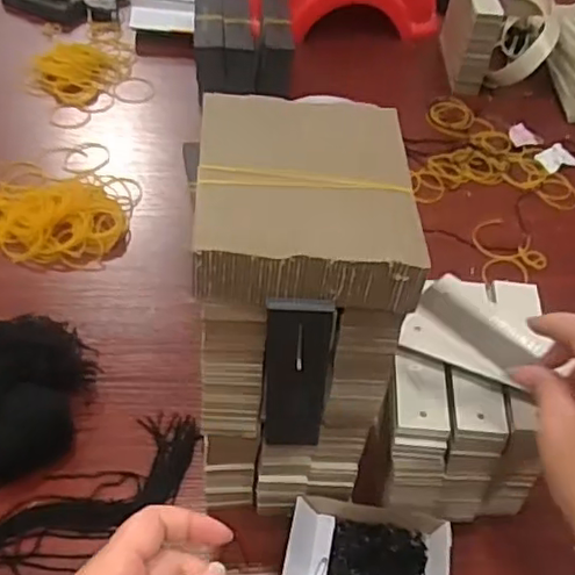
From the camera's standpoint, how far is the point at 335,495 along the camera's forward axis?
477mm

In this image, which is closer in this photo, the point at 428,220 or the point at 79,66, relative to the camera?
the point at 428,220

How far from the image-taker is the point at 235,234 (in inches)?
12.69

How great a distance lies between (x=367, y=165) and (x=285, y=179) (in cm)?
6.7

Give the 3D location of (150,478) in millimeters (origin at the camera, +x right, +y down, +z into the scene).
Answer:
(-98, 136, 506)

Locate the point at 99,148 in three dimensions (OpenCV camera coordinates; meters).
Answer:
(-0.199, -0.148, 0.771)

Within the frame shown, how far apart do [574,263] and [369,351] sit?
40.0 cm

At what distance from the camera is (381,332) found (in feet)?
1.190

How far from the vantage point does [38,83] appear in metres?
0.840

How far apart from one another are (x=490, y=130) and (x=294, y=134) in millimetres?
489

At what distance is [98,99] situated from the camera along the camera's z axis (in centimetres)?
82.3

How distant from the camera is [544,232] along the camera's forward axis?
0.704 m

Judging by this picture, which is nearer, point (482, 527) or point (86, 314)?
point (482, 527)

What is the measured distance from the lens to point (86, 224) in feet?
2.178

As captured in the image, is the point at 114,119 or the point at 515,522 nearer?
the point at 515,522

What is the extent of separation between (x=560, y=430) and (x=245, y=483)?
221 mm

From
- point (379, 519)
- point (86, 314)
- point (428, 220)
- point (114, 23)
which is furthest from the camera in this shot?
point (114, 23)

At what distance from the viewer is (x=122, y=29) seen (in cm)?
92.9

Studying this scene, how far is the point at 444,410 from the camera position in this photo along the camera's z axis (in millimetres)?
429

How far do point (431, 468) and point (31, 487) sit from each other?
0.275 meters

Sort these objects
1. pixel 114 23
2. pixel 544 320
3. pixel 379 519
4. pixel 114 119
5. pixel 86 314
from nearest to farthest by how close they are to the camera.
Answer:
pixel 544 320, pixel 379 519, pixel 86 314, pixel 114 119, pixel 114 23

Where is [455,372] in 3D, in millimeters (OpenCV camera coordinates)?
(108, 55, 447)

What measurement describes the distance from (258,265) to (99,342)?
0.304 m
